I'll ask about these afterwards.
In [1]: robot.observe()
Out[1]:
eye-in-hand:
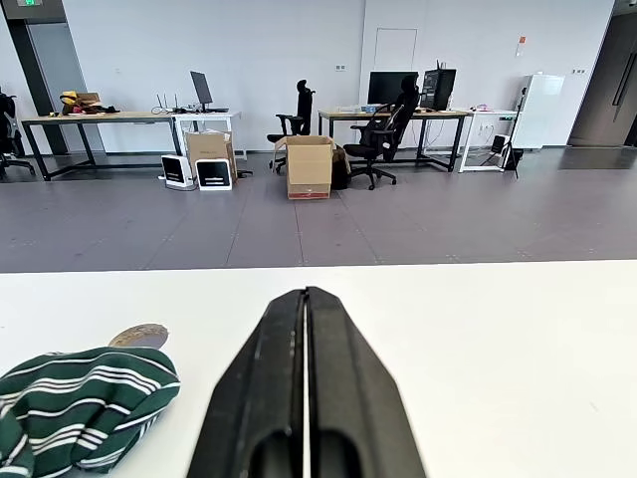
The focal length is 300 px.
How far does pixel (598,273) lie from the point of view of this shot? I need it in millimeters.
The distance between the lens and pixel (598,273) is 456 millimeters.
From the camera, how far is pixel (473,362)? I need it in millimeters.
As far as I can tell, pixel (473,362) is 310 millimeters from the camera.
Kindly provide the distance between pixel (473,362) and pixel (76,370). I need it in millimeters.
A string stretched from pixel (473,362) to pixel (76,370) would measure 366 millimeters.
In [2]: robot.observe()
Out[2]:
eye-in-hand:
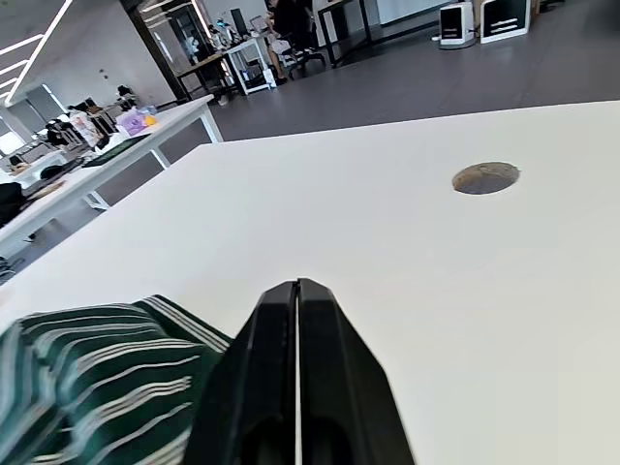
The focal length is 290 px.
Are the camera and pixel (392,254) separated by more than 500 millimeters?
No
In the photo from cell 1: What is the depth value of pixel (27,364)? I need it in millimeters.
The distance from the camera to pixel (27,364) is 259 millimeters.
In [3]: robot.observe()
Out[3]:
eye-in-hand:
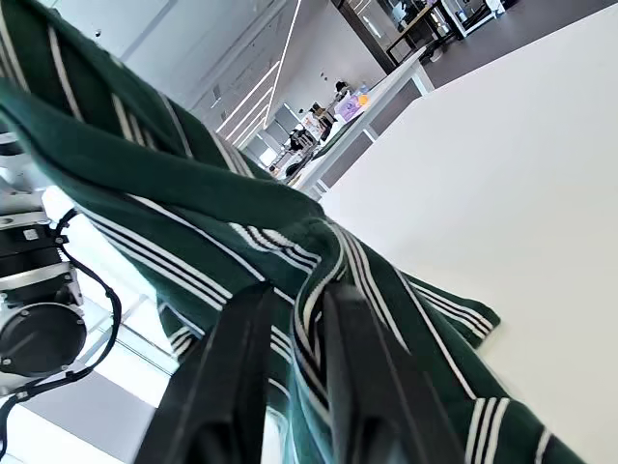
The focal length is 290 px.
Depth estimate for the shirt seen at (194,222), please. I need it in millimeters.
The camera is separated from the shirt seen at (194,222) by 101 millimeters.
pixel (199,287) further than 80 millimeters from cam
Yes
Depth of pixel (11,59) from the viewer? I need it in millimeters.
The z-distance from the camera to pixel (11,59) is 79 millimeters.
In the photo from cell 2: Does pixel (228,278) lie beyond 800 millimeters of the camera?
No
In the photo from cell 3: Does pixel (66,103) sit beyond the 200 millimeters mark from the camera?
No
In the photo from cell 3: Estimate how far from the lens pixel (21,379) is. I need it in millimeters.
The camera depth at pixel (21,379) is 250 millimeters.
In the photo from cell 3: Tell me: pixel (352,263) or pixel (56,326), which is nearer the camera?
When pixel (352,263) and pixel (56,326) are compared by distance to the camera, the closer is pixel (352,263).
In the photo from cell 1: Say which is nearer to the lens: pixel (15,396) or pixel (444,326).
Between pixel (15,396) and pixel (444,326), the lens is nearest to pixel (15,396).
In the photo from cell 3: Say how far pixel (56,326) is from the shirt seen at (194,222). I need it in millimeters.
distance from pixel (56,326) to the shirt seen at (194,222) is roughly 250 millimeters
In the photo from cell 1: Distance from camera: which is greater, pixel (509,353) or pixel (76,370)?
Comparing how far pixel (509,353) and pixel (76,370) are from the camera, the farther is pixel (509,353).
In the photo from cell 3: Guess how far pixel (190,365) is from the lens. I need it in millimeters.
As far as I can tell, pixel (190,365) is 63 millimeters from the camera.
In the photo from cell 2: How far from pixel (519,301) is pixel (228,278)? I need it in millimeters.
Pixel (519,301) lies at a distance from pixel (228,278) of about 261 millimeters.
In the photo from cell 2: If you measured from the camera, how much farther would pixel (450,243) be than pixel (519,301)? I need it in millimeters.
Behind pixel (519,301), at a greater camera distance, sits pixel (450,243), by 54 millimeters.
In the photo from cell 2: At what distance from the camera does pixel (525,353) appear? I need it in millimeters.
Seen from the camera, pixel (525,353) lies at a depth of 172 millimeters.
